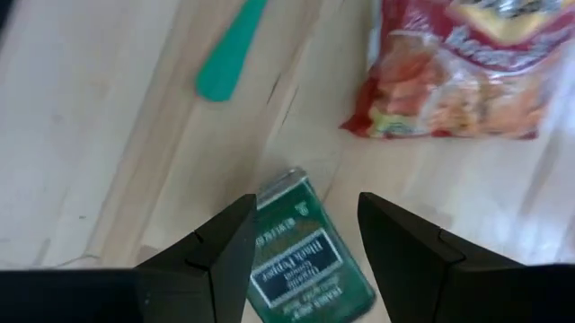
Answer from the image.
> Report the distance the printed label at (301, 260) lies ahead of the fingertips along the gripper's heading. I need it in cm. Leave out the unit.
2.1
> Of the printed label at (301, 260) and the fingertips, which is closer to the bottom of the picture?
the printed label at (301, 260)
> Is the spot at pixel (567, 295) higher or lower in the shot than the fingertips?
lower
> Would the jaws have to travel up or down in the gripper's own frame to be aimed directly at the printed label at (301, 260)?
down
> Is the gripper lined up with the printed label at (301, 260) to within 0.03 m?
no
